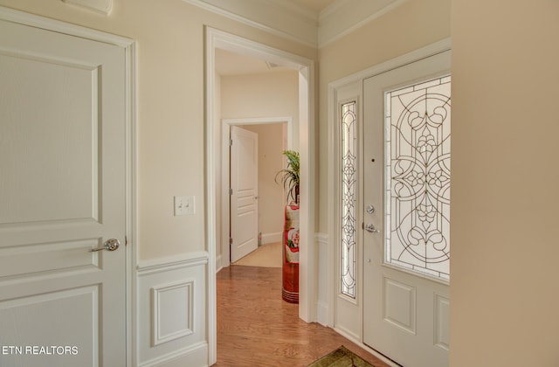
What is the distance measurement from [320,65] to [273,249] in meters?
3.47

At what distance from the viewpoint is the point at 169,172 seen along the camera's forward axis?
5.83 ft

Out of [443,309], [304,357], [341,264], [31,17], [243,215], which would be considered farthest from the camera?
[243,215]

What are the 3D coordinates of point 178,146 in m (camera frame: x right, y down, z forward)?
(-0.68, -0.25, 1.81)

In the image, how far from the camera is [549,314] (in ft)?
1.75

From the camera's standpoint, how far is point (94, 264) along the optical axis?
1530 mm

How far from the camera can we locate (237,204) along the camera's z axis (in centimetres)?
421

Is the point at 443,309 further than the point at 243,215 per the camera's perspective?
No

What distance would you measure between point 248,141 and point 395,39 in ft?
9.82

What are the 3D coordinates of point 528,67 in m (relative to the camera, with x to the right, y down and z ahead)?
(0.53, -0.24, 0.56)

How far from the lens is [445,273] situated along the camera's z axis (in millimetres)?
1635

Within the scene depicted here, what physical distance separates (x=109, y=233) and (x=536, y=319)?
5.99 ft

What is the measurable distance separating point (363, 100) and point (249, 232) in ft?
10.4

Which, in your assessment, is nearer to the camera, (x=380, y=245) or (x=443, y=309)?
(x=443, y=309)

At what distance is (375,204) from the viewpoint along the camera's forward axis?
6.70 ft

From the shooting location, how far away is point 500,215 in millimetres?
613

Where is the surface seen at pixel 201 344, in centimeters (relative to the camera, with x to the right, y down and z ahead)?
(-56, 114, 190)

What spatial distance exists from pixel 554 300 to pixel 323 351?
1913 millimetres

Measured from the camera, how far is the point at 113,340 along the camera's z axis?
157 cm

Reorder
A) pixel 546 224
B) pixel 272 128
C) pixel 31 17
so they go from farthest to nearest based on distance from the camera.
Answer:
1. pixel 272 128
2. pixel 31 17
3. pixel 546 224

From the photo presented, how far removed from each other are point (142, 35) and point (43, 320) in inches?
67.1

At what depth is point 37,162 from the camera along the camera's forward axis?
4.53ft

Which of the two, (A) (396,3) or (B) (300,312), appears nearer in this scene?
(A) (396,3)
